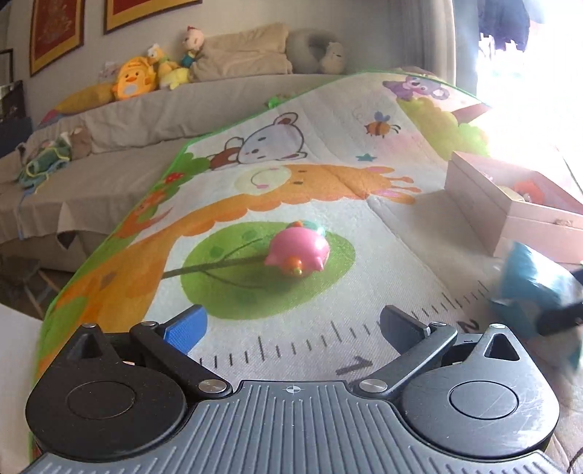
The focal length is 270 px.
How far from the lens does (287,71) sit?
1085mm

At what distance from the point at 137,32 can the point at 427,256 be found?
71.42 inches

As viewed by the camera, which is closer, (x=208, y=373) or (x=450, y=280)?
(x=208, y=373)

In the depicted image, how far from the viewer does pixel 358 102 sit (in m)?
0.615

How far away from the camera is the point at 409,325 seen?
103mm

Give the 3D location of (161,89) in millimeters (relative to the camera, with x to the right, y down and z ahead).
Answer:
(-653, -753, 1097)

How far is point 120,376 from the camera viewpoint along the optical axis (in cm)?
5.6

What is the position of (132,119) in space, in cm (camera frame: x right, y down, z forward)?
(-83.7, -63.3, 114.2)

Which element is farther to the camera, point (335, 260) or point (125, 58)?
point (125, 58)

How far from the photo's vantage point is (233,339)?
17.2 centimetres

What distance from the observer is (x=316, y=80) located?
1.094 metres

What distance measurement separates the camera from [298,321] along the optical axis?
0.184 m

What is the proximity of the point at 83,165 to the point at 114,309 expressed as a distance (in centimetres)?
120.5

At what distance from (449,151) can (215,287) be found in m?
0.551

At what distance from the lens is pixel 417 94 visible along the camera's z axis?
55.7 centimetres

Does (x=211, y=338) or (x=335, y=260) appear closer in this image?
(x=211, y=338)

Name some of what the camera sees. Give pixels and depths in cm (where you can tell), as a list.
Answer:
- pig (299,253): 20.9 cm
- packet (532,288)
- box (510,215): 21.0 cm

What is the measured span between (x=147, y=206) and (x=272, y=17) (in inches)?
48.48
